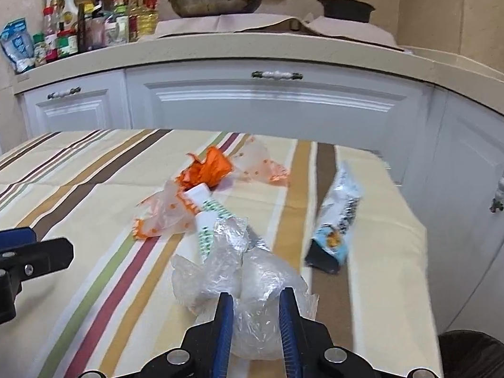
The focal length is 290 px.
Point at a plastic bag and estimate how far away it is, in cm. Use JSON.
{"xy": [252, 164], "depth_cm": 31.7}
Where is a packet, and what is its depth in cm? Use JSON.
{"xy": [331, 237], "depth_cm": 20.8}
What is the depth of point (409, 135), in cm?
67.9
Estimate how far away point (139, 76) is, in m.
0.62
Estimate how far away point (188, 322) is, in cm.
17.4
